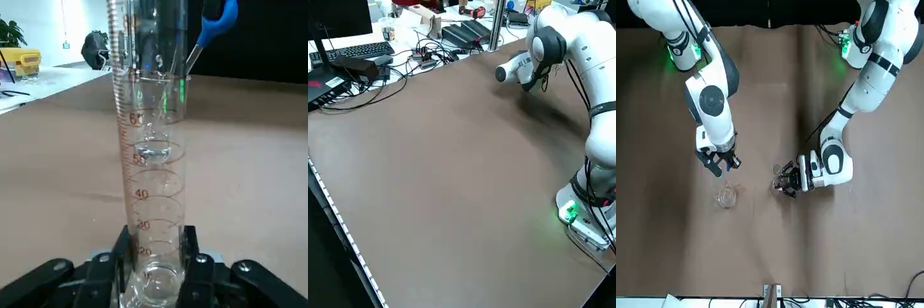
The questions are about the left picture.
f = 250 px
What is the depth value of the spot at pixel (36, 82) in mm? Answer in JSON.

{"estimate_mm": 892}

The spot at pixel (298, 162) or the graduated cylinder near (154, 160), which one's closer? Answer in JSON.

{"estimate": "graduated cylinder near (154, 160)"}

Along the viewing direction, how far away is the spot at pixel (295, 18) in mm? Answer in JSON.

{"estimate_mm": 1090}

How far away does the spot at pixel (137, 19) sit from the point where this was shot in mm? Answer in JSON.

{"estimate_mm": 91}

